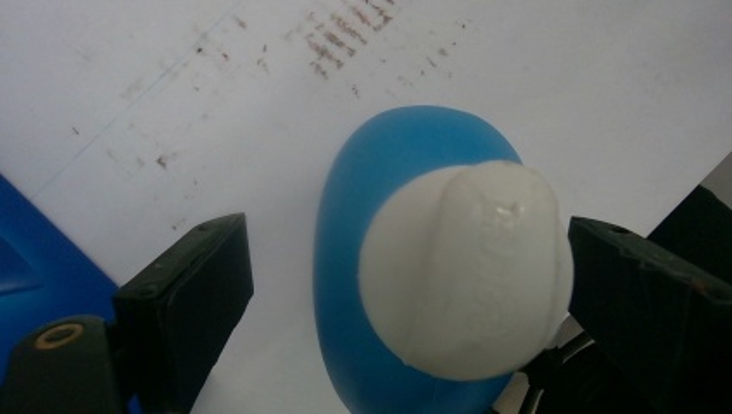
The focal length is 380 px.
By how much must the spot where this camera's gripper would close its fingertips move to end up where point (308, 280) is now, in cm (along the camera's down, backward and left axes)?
(3.9, -12.8, 4.7)

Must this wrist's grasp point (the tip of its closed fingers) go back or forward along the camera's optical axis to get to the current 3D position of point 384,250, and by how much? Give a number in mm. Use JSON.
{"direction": "back", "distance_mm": 58}

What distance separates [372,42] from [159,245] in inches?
7.47

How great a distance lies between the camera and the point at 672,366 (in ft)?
0.208

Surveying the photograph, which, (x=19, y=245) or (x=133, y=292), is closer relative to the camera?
(x=133, y=292)

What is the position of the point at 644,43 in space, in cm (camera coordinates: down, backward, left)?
(-11.1, -25.0, -18.8)

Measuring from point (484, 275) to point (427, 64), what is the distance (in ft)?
0.737

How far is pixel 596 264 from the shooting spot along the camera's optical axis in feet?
0.268

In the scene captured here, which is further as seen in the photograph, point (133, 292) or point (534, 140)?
point (534, 140)

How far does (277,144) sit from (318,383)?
0.158 metres

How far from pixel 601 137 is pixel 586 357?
376 mm

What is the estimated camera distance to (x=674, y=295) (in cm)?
6.3

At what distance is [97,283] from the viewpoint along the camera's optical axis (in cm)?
22.5

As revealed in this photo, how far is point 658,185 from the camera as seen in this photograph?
25.1 cm

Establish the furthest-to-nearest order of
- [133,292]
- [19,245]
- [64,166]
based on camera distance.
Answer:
[64,166] → [19,245] → [133,292]

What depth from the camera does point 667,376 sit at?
0.065m

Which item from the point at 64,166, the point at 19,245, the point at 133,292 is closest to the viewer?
the point at 133,292

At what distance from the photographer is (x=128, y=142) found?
9.37 inches

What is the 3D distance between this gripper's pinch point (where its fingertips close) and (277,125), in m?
0.156

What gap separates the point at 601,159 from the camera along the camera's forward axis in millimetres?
250

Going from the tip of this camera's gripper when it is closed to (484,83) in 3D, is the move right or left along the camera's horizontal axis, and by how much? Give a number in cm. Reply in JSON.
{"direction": "right", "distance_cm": 6.8}

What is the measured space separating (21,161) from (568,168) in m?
0.354

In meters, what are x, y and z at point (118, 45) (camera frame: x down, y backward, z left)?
(-0.104, -0.238, 0.159)

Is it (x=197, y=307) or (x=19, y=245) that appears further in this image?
(x=19, y=245)

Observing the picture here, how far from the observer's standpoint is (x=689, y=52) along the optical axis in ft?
0.826

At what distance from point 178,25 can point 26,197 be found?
0.479 feet

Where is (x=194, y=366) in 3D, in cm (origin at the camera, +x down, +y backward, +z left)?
(3.0, -7.0, 3.2)
